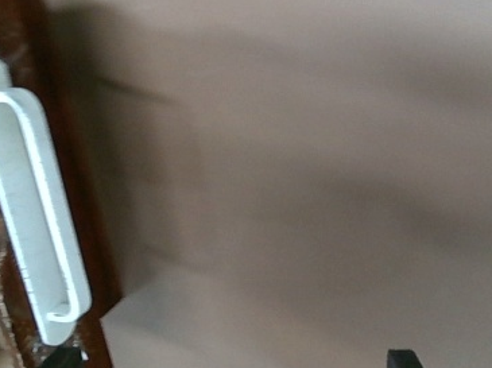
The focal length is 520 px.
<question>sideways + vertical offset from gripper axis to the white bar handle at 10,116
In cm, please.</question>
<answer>left by 15.8 cm; up by 5.3 cm</answer>
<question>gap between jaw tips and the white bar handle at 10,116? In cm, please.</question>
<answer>25.4 cm</answer>
